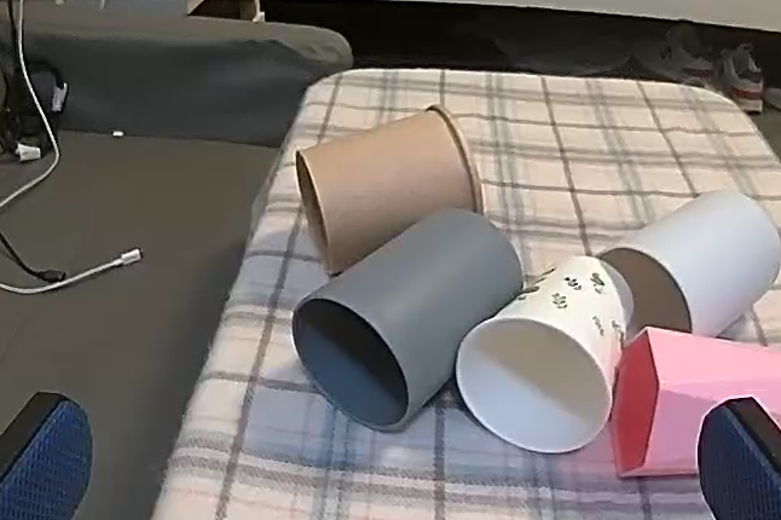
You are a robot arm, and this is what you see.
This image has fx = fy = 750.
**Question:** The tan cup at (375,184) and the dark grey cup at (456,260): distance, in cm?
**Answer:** ~7.5 cm

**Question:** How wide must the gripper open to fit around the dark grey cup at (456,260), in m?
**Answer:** Best guess: 0.060 m.

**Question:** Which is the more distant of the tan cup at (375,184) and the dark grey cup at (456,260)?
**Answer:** The tan cup sits farther back.

